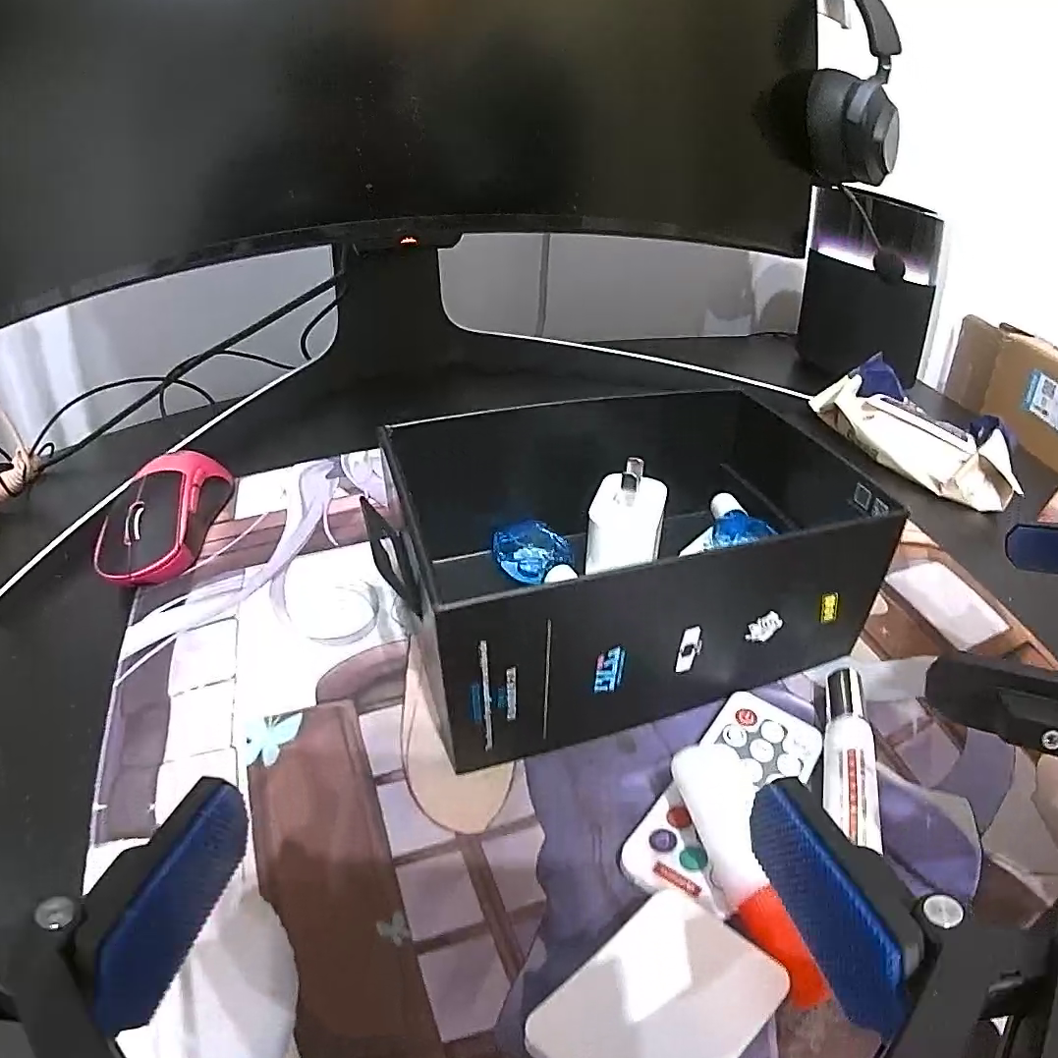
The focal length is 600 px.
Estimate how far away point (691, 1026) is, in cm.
10.9
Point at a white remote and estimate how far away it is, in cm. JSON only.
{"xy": [764, 740], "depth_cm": 19.0}
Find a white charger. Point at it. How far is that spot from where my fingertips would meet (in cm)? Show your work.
Where the fingertips would meet: pixel (499, 763), depth ~ 13.1 cm
White charger: pixel (627, 519), depth ~ 22.3 cm
Forward = object depth - fingertip depth = 22.3 - 13.1 = 9.2 cm
Right of the fingertips ~ 4.8 cm
Down from the fingertips ~ -6.8 cm
Distance = sqrt(forward**2 + right**2 + down**2) = sqrt(9.2**2 + 4.8**2 + (-6.8)**2) = 12.4 cm
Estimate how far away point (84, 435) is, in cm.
47.6
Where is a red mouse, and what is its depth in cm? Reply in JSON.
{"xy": [160, 524], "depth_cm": 26.7}
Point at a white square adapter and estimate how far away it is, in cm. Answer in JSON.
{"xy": [656, 1010], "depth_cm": 11.3}
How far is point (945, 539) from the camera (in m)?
0.297
